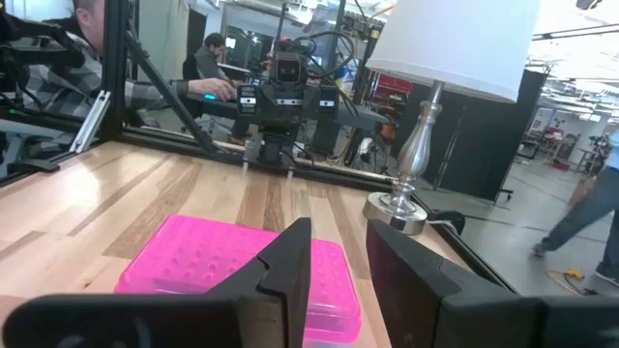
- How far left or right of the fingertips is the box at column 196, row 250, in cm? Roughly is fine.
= 12 left
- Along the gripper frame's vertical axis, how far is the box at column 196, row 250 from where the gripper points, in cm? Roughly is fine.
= 12 down
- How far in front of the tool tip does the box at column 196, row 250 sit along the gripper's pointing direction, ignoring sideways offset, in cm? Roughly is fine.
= 16
